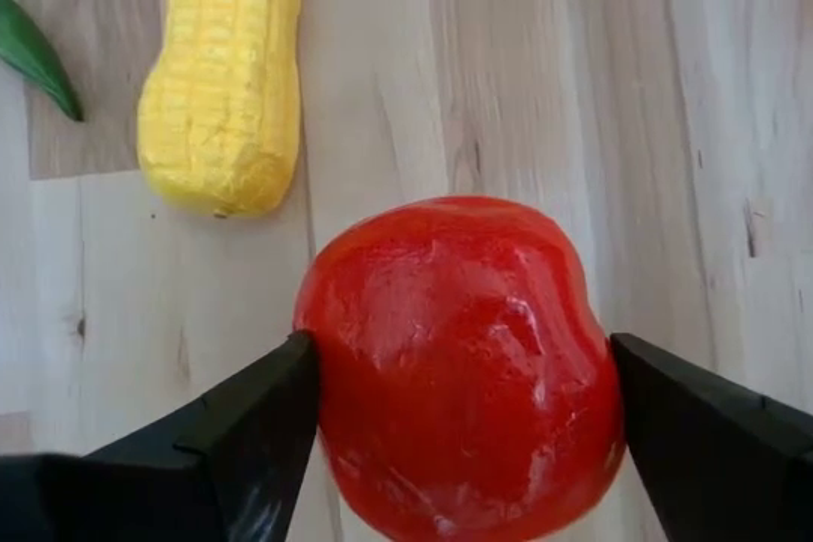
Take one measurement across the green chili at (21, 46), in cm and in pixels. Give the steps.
True size: about 1.4 cm
Opposite edges: (9, 63), (38, 27)
Size in pixels = sqrt((38 - 9)^2 + (63 - 27)^2) = 46 px
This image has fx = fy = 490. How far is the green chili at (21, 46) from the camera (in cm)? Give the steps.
Distance from the camera = focal length * true size / size in pixels = 490 * 1.4 / 46 = 14.9 cm
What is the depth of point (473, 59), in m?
0.148
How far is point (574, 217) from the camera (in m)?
0.148
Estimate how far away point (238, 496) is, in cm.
6.7
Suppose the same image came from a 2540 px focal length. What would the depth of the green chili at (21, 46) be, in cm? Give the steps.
Distance from the camera = focal length * true size / size in pixels = 2540 * 1.4 / 46 = 77.3 cm
